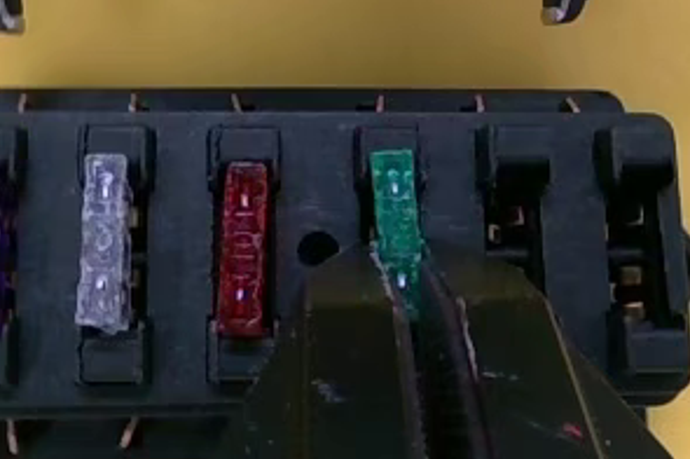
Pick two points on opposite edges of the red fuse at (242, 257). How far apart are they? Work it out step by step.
Real size ≈ 2.0 cm
Edges: (240, 338), (245, 163)
Apparent size = sqrt((245 - 240)^2 + (338 - 163)^2) = 175 px
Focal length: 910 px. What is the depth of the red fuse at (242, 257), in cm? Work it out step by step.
Distance = focal length * real size / apparent size = 910 * 2.0 / 175 = 10.4 cm
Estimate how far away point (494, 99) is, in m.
0.13
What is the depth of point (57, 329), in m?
0.10
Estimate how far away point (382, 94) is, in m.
0.13
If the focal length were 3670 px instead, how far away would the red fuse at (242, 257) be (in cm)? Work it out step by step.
Distance = focal length * real size / apparent size = 3670 * 2.0 / 175 = 41.9 cm
